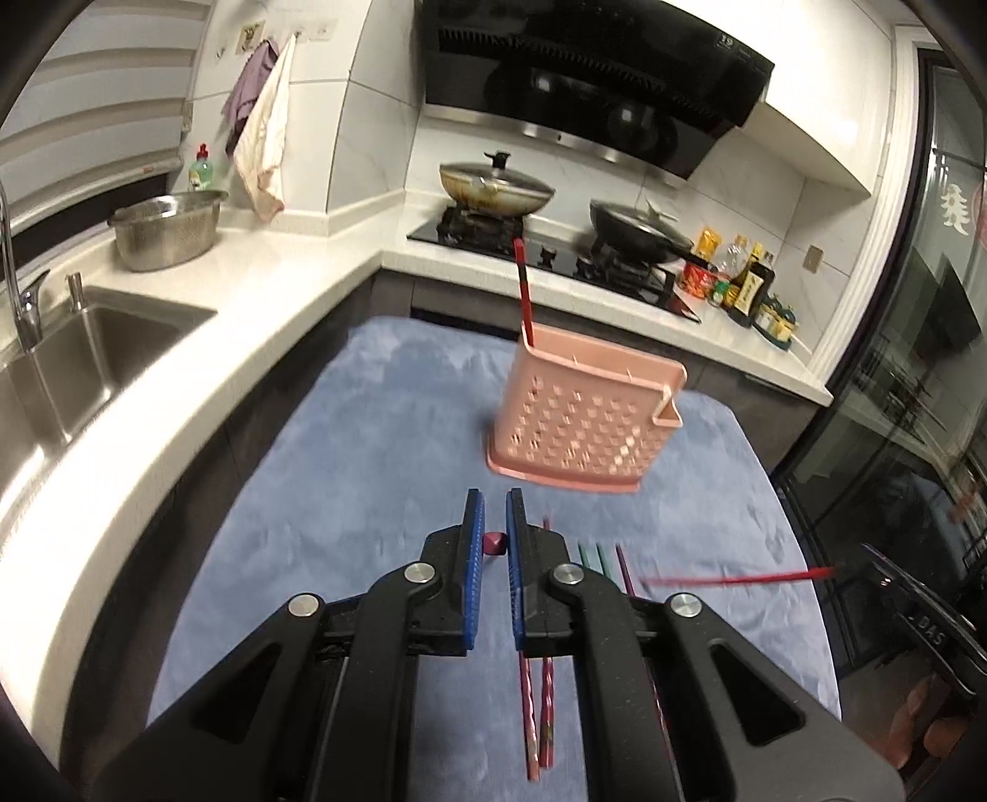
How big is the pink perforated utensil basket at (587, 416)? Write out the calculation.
Real span: about 16.0 cm
Opposite edges: (569, 488), (609, 343)
Span in the image = sqrt((609 - 569)^2 + (488 - 343)^2) = 150 px
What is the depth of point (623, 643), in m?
0.053
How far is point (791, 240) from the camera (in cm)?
104.2
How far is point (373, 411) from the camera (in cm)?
42.0
